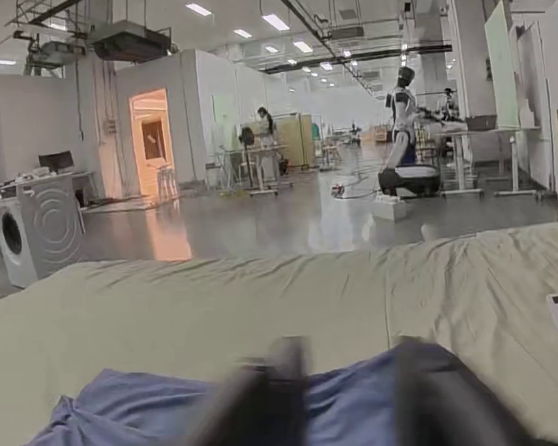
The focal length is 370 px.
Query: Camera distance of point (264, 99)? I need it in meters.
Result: 7.77
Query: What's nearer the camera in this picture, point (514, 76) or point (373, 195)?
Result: point (514, 76)
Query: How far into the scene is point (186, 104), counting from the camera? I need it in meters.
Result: 7.32
